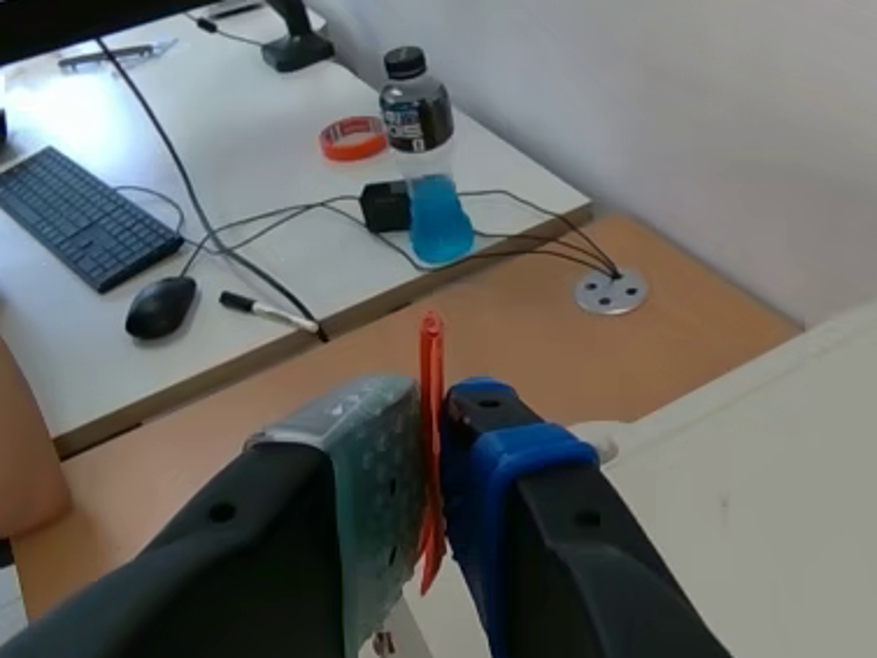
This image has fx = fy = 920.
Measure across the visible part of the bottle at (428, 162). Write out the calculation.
Actual size ≈ 22.7 cm
Edges: (402, 47), (450, 260)
Size in pixels = √((450 − 402)² + (260 − 47)²) = 218 px
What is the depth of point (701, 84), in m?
0.826
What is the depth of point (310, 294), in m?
0.969
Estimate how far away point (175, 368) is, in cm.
90.4
